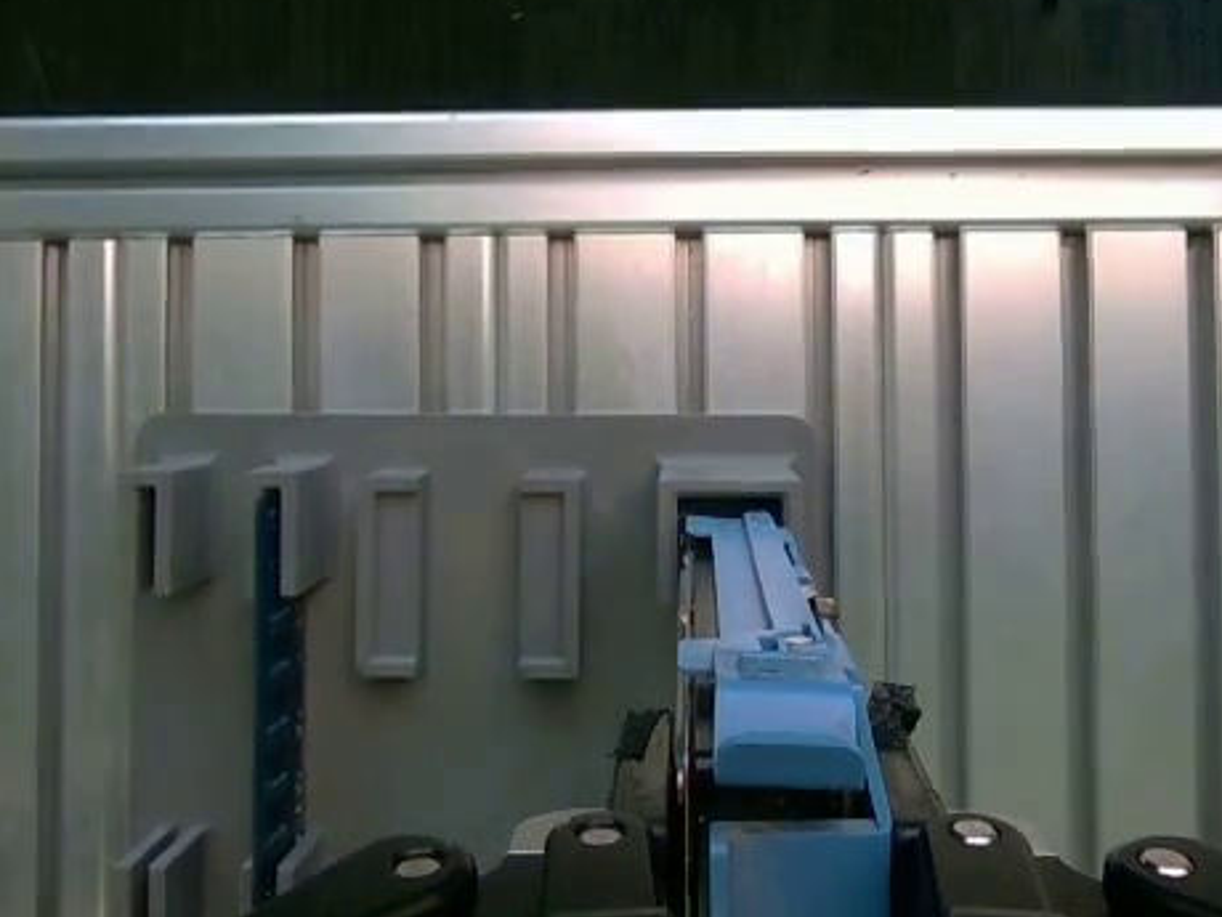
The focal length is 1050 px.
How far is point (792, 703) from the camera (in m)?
0.129
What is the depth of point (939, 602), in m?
0.322
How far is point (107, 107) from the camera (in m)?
1.140
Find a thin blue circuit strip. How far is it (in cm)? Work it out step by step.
Position in the image: (277, 758)
Endpoints: (278, 501), (278, 862)
Size in pixels = 862 − 501 = 361 px
Real size ≈ 10.3 cm
Distance = focal length × real size ÷ size in pixels = 1050 × 10.3 ÷ 361 = 30.0 cm
